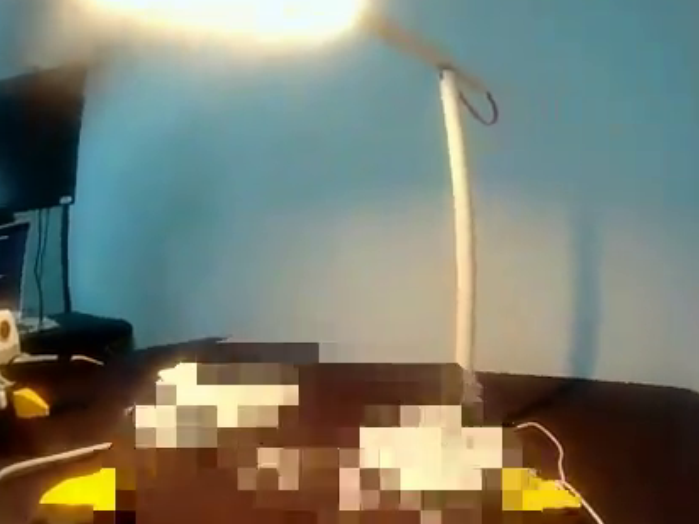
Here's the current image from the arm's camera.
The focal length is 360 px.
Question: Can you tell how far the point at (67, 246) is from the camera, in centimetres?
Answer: Roughly 214.0 centimetres

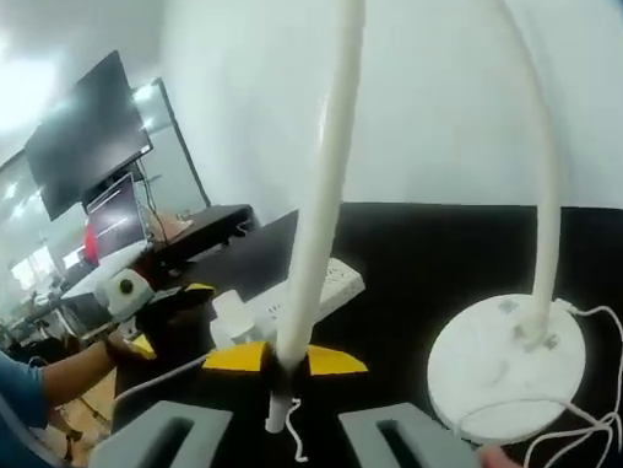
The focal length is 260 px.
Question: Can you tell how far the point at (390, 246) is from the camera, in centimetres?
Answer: Roughly 42.3 centimetres

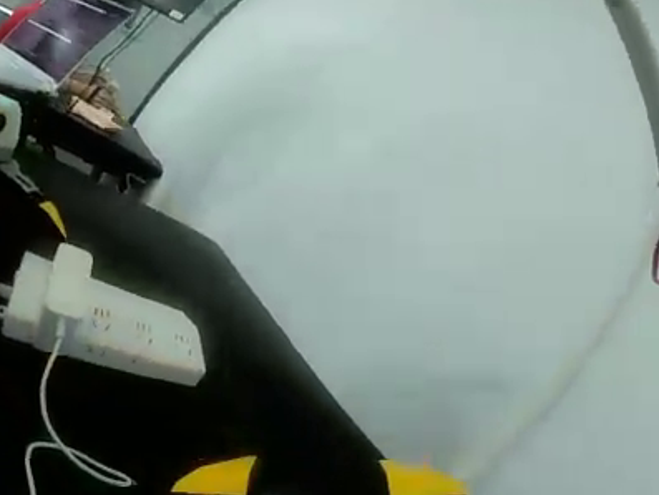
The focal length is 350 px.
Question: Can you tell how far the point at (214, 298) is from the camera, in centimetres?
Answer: Roughly 56.9 centimetres

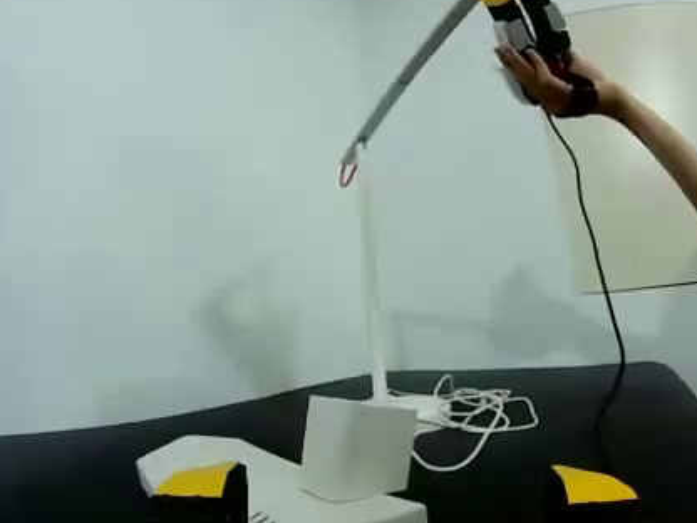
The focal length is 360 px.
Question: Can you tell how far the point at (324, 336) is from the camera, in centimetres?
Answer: Roughly 78.2 centimetres

